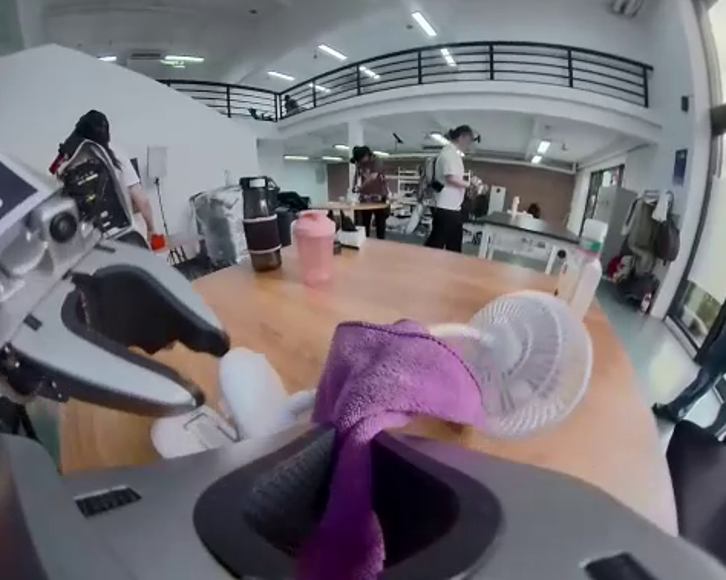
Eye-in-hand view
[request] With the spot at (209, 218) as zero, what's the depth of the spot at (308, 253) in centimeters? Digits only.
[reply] -166
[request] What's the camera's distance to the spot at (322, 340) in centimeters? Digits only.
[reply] 34
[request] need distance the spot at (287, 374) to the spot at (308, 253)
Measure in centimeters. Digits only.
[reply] 29
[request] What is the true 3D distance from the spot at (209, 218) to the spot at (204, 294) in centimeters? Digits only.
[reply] 223
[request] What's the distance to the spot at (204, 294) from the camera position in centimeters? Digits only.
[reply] 49
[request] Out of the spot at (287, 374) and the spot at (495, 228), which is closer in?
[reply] spot at (287, 374)
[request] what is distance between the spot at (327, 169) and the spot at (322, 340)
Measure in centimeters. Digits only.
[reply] 618
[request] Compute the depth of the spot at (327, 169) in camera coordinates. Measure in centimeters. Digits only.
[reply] 558
